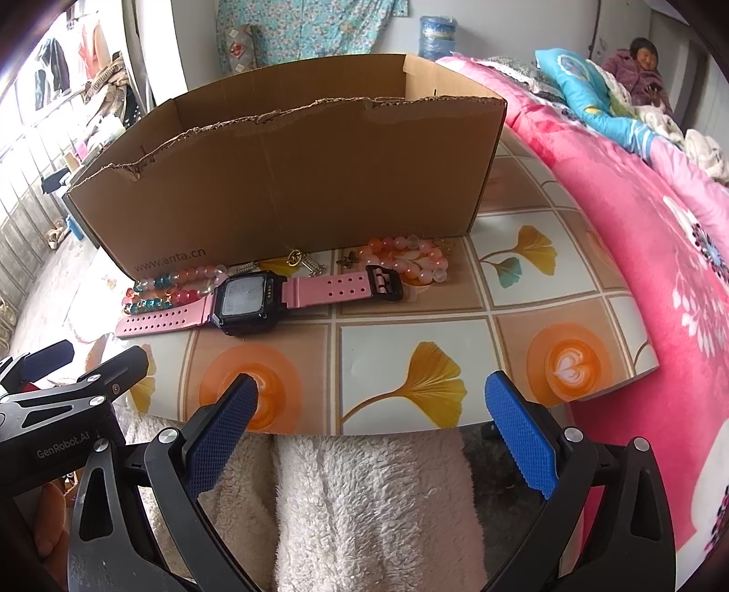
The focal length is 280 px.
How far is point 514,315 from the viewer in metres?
0.15

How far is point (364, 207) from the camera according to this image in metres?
0.16

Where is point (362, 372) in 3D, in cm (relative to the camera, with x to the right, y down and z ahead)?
(-0.5, 3.7, 13.8)

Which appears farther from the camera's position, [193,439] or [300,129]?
[300,129]

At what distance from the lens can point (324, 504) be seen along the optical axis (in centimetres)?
11.2

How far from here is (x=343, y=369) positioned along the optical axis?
0.14 meters

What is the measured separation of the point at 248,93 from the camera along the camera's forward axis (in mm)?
216

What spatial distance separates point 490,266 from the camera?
0.17 metres

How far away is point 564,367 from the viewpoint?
12.9 cm

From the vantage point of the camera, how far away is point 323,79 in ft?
0.71

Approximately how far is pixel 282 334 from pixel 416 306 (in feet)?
0.25

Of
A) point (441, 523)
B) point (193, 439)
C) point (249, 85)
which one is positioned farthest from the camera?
point (249, 85)

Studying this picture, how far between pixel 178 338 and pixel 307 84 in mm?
261

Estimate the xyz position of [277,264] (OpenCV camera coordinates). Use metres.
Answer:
(-0.062, -0.023, 0.177)

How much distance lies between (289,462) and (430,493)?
0.08 m

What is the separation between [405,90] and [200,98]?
0.744 feet

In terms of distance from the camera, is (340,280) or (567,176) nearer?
(340,280)

